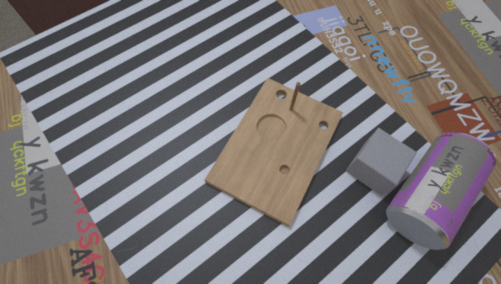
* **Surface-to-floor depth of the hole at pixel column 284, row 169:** 7 mm
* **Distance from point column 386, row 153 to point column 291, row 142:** 110 mm
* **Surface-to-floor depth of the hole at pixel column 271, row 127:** 6 mm
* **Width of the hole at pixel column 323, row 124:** 13 mm
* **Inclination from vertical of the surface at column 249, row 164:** 90°
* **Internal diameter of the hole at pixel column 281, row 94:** 15 mm
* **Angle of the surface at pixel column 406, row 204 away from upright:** 40°
